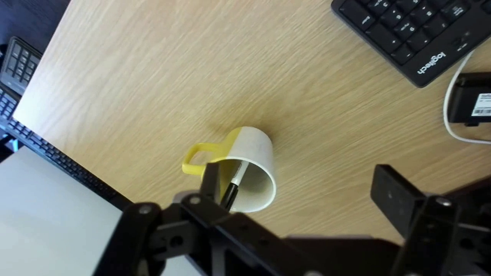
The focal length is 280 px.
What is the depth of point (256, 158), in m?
0.341
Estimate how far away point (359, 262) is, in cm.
8.5
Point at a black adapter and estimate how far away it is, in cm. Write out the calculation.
Location: (469, 104)
Edges: (468, 73), (468, 126)
Apparent span = 126 - 73 = 53 px
Physical span ≈ 6.6 cm
Depth = focal length × physical span / apparent span = 280 × 6.6 / 53 = 34.9 cm
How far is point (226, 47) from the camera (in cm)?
36.6
